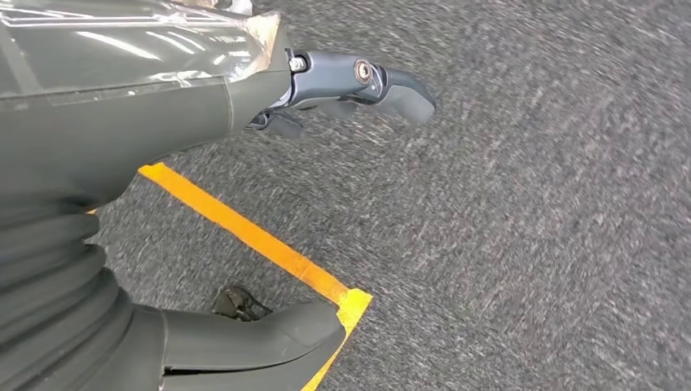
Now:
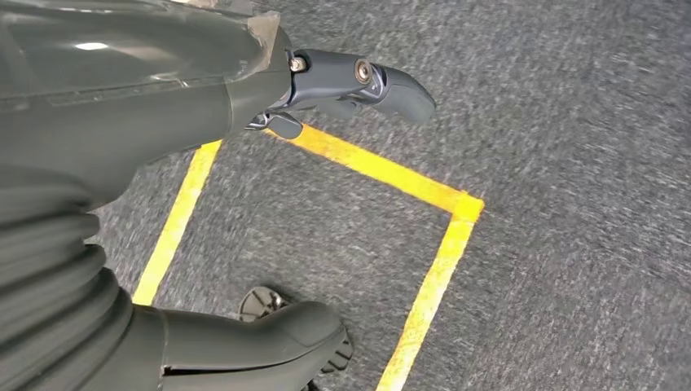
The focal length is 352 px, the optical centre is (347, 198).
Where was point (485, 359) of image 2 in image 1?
out of view
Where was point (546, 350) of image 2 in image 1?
out of view
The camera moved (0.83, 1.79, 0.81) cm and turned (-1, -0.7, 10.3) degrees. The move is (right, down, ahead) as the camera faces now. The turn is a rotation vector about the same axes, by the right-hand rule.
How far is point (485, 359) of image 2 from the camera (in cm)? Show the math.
Match in image 1: out of view, so can't triangulate
Depth ≈ 63.1 cm
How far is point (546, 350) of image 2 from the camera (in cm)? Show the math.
Match in image 1: out of view, so can't triangulate
Depth ≈ 62.6 cm
